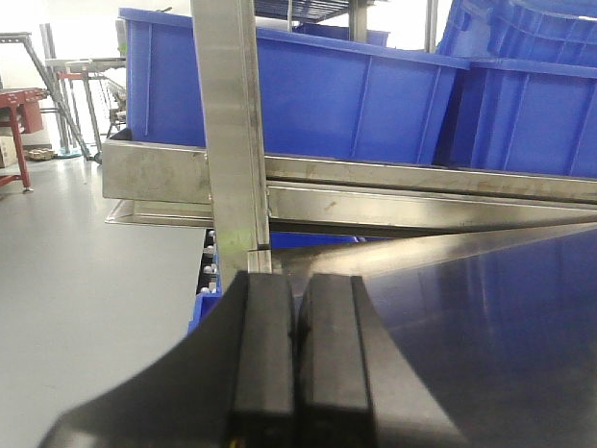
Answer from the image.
Need to know how much deeper pixel (361, 183) is than pixel (315, 396). Report lengths in millimetres. Roughly is fine.
about 489 millimeters
What is the distance between the camera and pixel (127, 206)? Report lengths in millimetres. Roughly is fine.
about 559 millimeters
Could you work out the distance between pixel (522, 193) and pixel (521, 170)? Report lengths in millimetres. Roughly is fine.
about 41 millimeters
